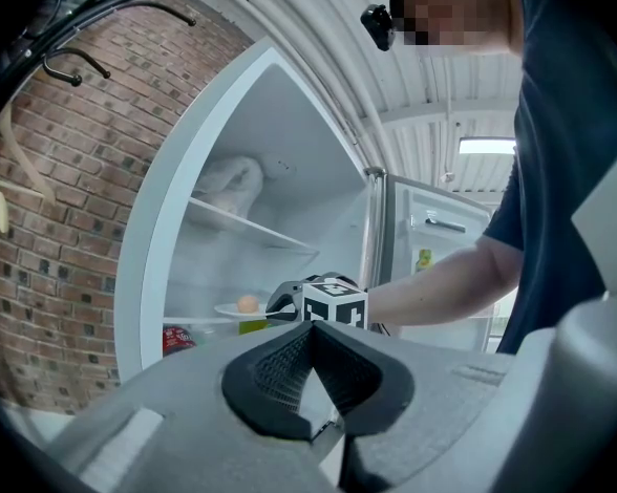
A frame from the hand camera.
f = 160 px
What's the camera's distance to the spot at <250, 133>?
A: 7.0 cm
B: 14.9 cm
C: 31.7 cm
C
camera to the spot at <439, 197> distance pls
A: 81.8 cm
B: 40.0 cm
B
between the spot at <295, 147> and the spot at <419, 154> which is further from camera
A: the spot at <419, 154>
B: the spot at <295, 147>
A
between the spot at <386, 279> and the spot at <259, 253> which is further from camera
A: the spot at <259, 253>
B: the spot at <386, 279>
A
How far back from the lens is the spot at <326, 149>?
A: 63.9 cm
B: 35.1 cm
B
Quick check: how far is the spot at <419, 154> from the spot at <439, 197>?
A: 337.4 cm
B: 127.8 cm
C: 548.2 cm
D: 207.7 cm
D
